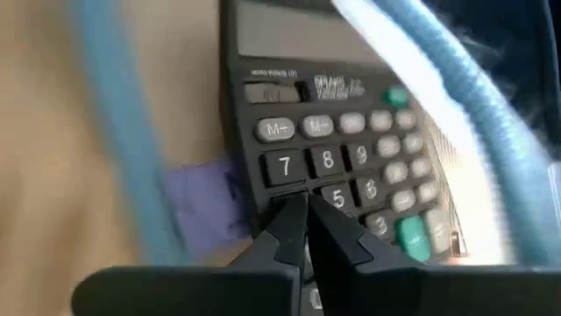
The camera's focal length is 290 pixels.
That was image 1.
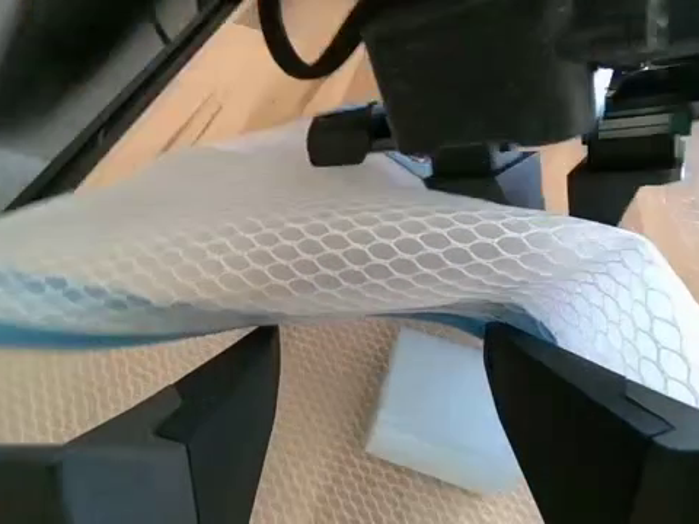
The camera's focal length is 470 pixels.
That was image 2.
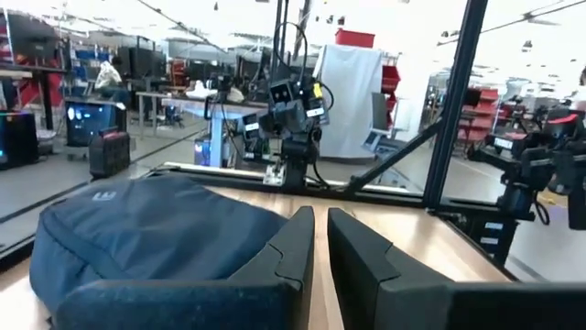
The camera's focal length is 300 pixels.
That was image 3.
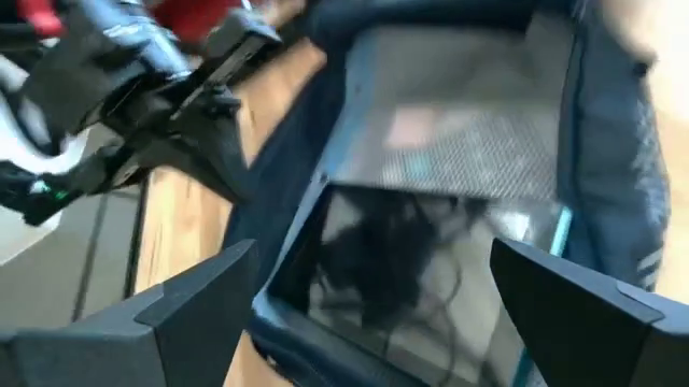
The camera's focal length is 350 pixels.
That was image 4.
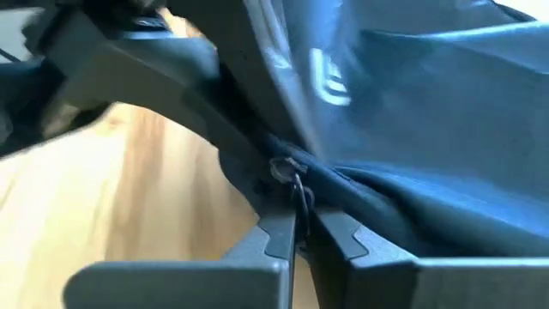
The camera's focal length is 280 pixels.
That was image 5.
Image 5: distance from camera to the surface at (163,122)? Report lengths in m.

I'd say 0.228 m.

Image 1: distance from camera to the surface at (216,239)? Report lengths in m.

Maybe 0.111 m.

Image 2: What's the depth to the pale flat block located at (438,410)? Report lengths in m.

Somewhere near 0.176 m.

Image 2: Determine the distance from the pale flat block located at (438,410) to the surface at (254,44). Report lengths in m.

roughly 0.258 m

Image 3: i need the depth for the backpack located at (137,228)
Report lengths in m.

About 0.327 m from the camera.

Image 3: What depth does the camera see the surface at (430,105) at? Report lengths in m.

4.410 m or so.

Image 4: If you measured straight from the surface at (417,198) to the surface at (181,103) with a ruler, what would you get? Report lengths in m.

Around 0.178 m.

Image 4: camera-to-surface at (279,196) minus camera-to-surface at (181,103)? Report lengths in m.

The surface at (279,196) is 0.086 m farther back.

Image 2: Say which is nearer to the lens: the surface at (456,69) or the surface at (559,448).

The surface at (559,448) is the nearer one.

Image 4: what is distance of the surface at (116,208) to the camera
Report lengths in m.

About 0.514 m.

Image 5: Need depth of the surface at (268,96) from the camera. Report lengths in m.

Maybe 0.087 m.

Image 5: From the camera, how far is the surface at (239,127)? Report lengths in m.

I'd estimate 0.090 m.

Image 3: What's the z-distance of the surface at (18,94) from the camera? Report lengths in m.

Depth: 3.416 m.

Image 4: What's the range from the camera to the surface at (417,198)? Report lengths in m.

Depth: 0.267 m.

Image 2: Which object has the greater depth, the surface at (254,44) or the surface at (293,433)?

The surface at (254,44) is the farther one.

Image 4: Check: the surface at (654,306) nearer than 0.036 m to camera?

no

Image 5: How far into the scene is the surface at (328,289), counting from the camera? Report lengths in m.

The surface at (328,289) sits about 0.074 m away.

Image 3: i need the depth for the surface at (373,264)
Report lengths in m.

Estimated at 0.064 m.

